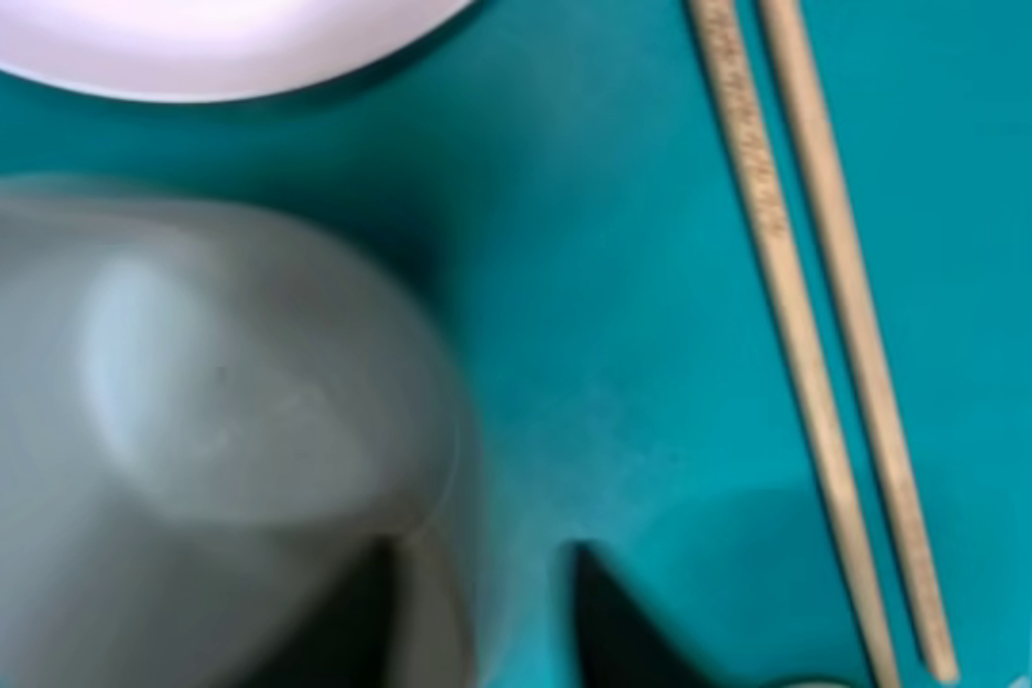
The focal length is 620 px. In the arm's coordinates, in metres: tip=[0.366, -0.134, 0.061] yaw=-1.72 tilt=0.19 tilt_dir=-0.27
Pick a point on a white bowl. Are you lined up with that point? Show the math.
White bowl: at (159, 421)
Where the gripper would land: (476, 420)
Gap right in the image ~ -0.072 m
Gap up in the image ~ 0.003 m
Image right, in the arm's axes = (cos(yaw), sin(yaw)) = (cos(-1.72), sin(-1.72)) = (-0.149, -0.989)
Image up, in the arm's axes = (-sin(yaw), cos(yaw)) = (0.989, -0.149)
Move = gap right * image right + gap up * image up = -0.072 * (-0.149, -0.989) + 0.003 * (0.989, -0.149) = (0.014, 0.071) m
Target = tip + move = (0.366, -0.134) + (0.014, 0.071) = (0.380, -0.063) m
Distance to move = sqrt(0.014**2 + 0.071**2) = 0.072 m
Lined up (within 0.02 m)? 0.072 >= 0.02, so no
